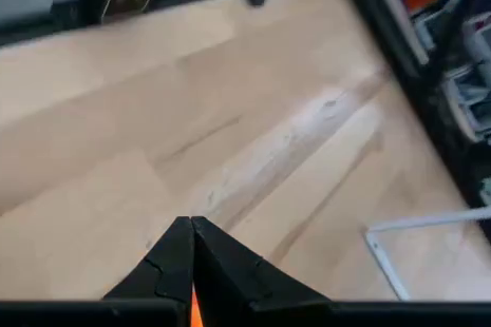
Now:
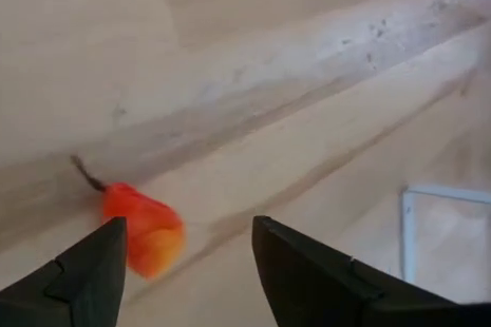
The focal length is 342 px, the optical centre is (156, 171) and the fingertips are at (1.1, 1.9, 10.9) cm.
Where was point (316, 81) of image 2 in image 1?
[261, 184]
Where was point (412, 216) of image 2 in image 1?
[381, 249]
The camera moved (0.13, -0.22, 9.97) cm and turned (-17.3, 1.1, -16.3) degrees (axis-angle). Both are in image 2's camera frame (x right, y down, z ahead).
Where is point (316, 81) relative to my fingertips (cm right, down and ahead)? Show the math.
Match in image 1: (261, 184)
Lens distortion: small
With the camera's turn undone = (261, 184) rotated by (17.3, -1.1, 16.3) degrees = (263, 109)
Parallax in x = 263 - 316 = -53 px
Pixels from centre = 263 - 156 = 107 px
Depth = (focal length * move right - pixels from centre * move ahead) / parallax = (342 * 0.13 - 107 * 9.97) / (-53) = (44.46 - 1066.79) / (-53) = -1022.33 / (-53) = 19.3 cm
Right of the camera = (x - centre x) * depth / focal length = (316 - 156) * 19.3 / 342 = 9.0 cm
Down from the camera = (y - centre y) * depth / focal length = (81 - 171) * 19.3 / 342 = -5.1 cm
Offset = (right, down, depth) - fingertips = (9.0, -5.1, 19.3) - (1.1, 1.9, 10.9) = (7.9, -7.0, 8.4) cm
Would closing now pinch that exact spot? no
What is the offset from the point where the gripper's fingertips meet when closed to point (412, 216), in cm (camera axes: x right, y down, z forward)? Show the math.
Match in image 1: (381, 249)
Lens distortion: small
With the camera's turn undone = (381, 249) rotated by (17.3, -1.1, 16.3) degrees = (347, 201)
Parallax in x = 347 - 412 = -65 px
Pixels from centre = 347 - 156 = 191 px
Depth = (focal length * move right - pixels from centre * move ahead) / parallax = (342 * 0.13 - 191 * 9.97) / (-65) = (44.46 - 1904.27) / (-65) = -1859.81 / (-65) = 28.6 cm
Right of the camera: about 21.7 cm
Down from the camera: about 3.8 cm
Offset = (right, down, depth) - fingertips = (21.7, 3.8, 28.6) - (1.1, 1.9, 10.9) = (20.6, 1.9, 17.7) cm
Would closing now pinch that exact spot? no
